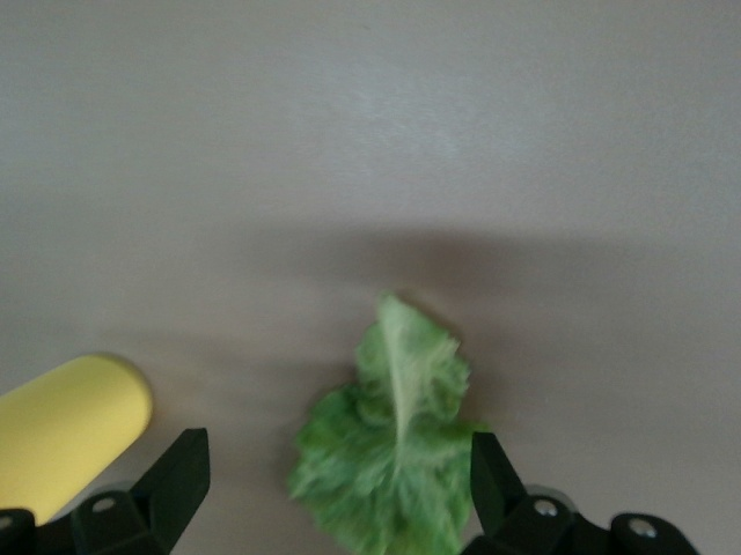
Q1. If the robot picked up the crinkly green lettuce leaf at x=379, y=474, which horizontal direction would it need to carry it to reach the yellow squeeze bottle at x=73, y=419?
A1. Left

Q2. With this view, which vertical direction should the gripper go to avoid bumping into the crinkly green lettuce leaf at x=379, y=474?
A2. Up

